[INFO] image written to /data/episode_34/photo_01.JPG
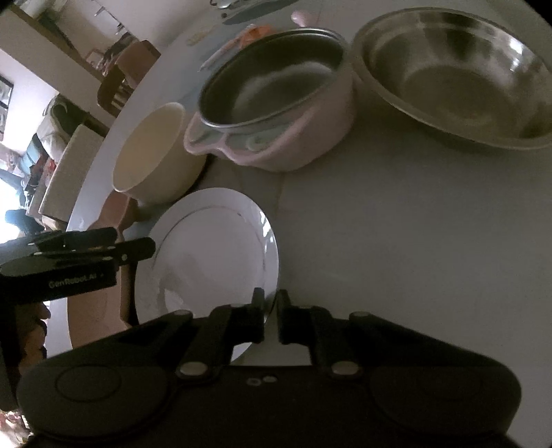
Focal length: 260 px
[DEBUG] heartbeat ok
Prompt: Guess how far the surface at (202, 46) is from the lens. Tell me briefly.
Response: The camera is 423 millimetres from the surface at (202, 46).

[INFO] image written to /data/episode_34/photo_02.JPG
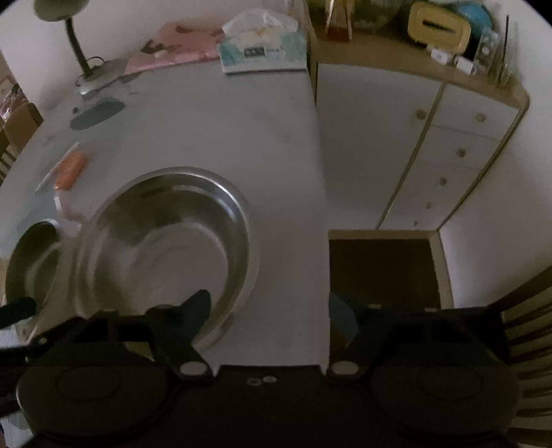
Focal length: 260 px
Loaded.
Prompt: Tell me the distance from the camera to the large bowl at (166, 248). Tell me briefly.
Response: Its depth is about 228 millimetres.

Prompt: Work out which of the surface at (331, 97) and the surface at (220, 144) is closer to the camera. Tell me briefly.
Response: The surface at (220, 144) is closer to the camera.

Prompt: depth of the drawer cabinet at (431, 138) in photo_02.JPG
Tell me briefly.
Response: 547 millimetres.

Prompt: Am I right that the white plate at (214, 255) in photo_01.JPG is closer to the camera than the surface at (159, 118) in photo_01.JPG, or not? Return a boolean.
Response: True

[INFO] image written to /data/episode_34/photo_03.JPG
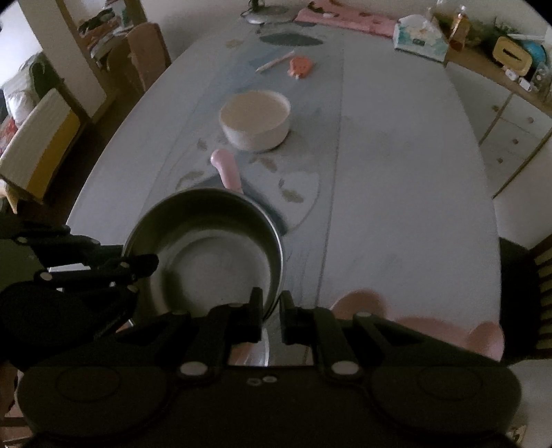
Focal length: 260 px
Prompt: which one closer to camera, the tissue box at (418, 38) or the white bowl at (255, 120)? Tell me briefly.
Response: Closer: the white bowl

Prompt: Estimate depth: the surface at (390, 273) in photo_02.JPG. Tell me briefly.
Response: Roughly 991 millimetres.

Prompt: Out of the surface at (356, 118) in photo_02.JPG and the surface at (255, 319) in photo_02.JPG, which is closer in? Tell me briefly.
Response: I'd say the surface at (255, 319) in photo_02.JPG.

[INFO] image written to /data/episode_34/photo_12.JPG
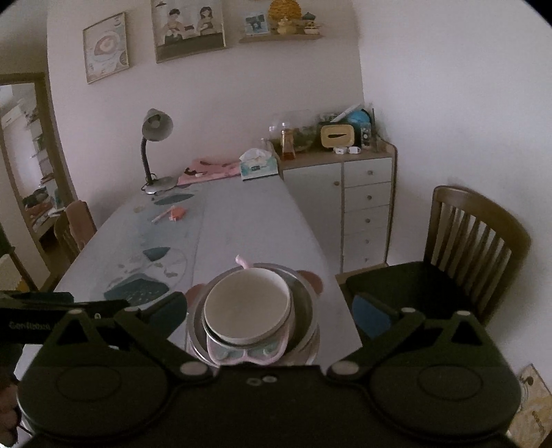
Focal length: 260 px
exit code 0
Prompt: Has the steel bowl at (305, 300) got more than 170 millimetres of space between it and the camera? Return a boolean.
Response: True

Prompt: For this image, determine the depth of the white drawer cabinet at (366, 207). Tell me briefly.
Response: Roughly 1294 millimetres.

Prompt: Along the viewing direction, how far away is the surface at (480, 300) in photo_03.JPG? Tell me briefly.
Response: 279 millimetres.

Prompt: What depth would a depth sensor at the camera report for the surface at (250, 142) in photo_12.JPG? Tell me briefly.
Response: It's roughly 1383 millimetres from the lens.

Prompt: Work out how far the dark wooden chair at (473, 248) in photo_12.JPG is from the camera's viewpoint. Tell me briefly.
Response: The depth is 738 millimetres.

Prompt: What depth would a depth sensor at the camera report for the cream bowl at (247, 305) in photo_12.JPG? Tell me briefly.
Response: 329 millimetres.

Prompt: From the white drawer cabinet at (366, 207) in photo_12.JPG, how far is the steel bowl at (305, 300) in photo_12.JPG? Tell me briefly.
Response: About 1065 millimetres, straight-line.

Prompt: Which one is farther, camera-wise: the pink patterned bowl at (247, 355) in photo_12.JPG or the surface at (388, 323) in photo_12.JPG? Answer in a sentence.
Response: The pink patterned bowl at (247, 355) in photo_12.JPG is more distant.

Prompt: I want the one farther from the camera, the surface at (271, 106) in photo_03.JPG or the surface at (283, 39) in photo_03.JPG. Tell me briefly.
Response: The surface at (283, 39) in photo_03.JPG lies farther out.

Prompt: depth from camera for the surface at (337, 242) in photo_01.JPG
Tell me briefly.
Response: About 176 millimetres from the camera.

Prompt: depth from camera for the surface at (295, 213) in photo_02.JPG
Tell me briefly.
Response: I'd say 274 millimetres.

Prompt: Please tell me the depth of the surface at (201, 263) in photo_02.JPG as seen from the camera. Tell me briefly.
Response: Its depth is about 222 millimetres.

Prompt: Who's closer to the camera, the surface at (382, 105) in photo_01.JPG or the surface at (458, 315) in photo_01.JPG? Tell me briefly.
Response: Pretty sure it's the surface at (458, 315) in photo_01.JPG.

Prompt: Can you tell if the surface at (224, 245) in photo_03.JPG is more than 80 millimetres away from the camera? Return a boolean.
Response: True

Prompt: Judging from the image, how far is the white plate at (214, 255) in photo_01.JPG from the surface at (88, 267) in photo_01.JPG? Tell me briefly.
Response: Approximately 91 millimetres.

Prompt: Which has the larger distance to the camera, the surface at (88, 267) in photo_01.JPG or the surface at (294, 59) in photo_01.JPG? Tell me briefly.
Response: Looks like the surface at (294, 59) in photo_01.JPG.

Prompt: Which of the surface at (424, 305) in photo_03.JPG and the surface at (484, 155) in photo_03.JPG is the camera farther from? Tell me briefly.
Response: The surface at (484, 155) in photo_03.JPG is more distant.

